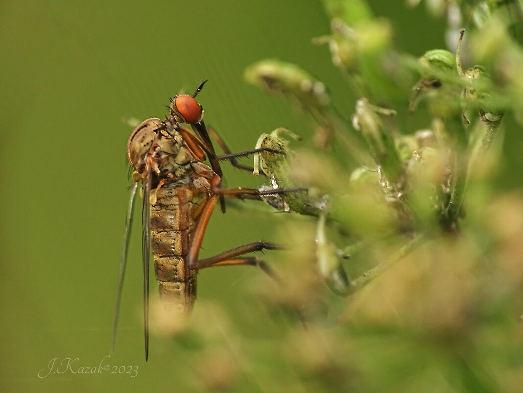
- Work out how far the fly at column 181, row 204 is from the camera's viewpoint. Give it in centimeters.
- 3.6cm or so.
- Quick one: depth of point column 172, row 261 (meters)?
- 0.036m or so.
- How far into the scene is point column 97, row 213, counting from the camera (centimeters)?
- About 4.5cm from the camera.
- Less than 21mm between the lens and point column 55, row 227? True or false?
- False.
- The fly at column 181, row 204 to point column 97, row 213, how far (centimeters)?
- That's roughly 1.0cm.
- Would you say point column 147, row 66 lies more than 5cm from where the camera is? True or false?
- False.
